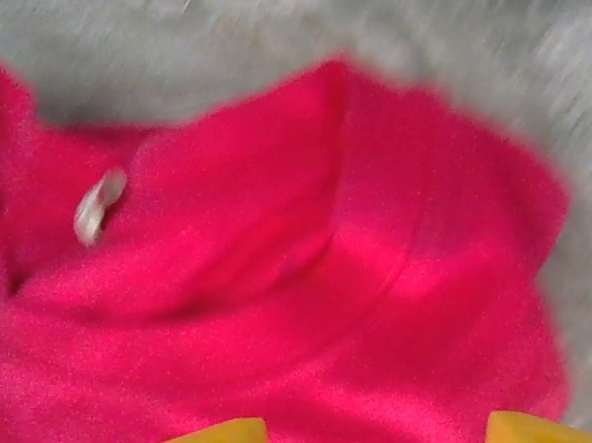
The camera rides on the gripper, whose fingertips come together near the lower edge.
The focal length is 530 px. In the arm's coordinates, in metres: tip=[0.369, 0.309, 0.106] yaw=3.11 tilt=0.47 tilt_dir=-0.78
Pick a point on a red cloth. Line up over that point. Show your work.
Red cloth: at (314, 261)
Where the gripper would land: (437, 359)
Error right in the image ≈ -0.033 m
Error up in the image ≈ 0.025 m
Image right, in the arm's axes = (cos(yaw), sin(yaw)) = (cos(3.11), sin(3.11)) = (-1.000, 0.032)
Image up, in the arm's axes = (-sin(yaw), cos(yaw)) = (-0.032, -1.000)
Move = error right · image right + error up · image up = -0.033 · (-1.000, 0.032) + 0.025 · (-0.032, -1.000) = (0.032, -0.026) m
Goal = tip + move = (0.369, 0.309) + (0.032, -0.026) = (0.401, 0.283) m
Length of the move = √(0.032² + (-0.026)²) = 0.041 m
Lined up before the move (within 0.02 m)? 0.041 ≥ 0.02, so no
